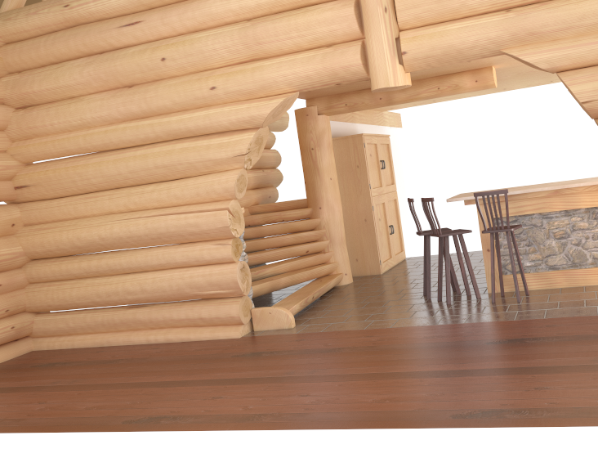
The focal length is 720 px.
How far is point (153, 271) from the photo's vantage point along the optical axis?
9.13m

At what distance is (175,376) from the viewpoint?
7.20 meters

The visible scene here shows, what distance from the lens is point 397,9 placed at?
7.59 metres

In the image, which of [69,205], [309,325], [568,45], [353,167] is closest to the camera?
[568,45]

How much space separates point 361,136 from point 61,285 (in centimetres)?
539

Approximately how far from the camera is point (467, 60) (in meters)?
7.53

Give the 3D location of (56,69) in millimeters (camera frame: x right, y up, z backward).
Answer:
(-3099, 1988, -9289)

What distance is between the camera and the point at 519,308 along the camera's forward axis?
8029mm

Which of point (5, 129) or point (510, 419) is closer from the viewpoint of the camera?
point (510, 419)

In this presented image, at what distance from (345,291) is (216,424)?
562cm

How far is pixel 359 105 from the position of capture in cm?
1131

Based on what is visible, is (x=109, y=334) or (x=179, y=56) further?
(x=109, y=334)

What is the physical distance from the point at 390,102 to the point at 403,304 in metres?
3.48

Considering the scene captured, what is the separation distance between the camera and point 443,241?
908 cm

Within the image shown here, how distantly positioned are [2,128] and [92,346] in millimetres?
3077

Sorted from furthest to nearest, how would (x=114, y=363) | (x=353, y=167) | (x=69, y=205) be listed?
(x=353, y=167) → (x=69, y=205) → (x=114, y=363)

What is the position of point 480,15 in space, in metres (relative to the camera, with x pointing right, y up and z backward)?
(1.89, 2.16, -7.39)

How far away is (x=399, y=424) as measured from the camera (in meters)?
4.94

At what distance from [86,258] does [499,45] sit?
225 inches

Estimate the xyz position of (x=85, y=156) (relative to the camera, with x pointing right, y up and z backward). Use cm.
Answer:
(-276, 88, -943)

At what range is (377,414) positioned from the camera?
5217mm

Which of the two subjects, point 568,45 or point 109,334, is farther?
point 109,334

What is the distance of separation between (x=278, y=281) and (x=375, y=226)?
114 inches
